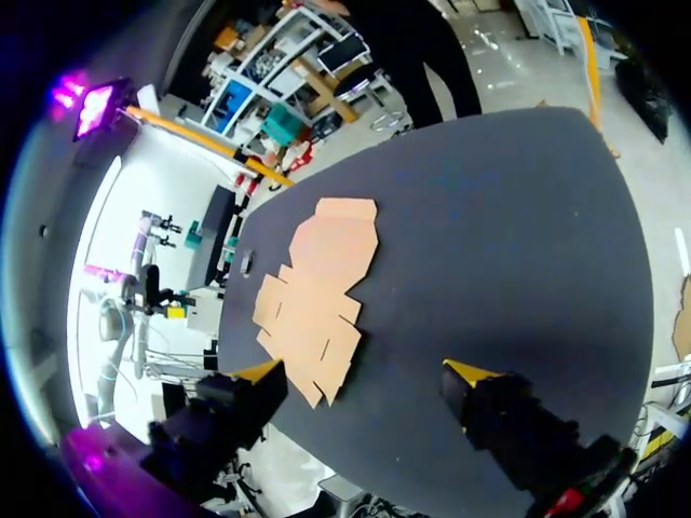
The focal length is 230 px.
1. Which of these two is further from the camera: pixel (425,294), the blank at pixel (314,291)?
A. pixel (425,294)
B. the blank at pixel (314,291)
B.
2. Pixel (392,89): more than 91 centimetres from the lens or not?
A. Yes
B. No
A.
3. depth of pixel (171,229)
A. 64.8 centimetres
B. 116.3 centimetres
B.
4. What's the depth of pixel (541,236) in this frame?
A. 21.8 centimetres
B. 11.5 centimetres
A.
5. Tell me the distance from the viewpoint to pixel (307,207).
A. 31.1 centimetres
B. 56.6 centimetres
B.
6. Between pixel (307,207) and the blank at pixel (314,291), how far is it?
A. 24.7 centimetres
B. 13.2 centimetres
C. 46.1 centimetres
A.
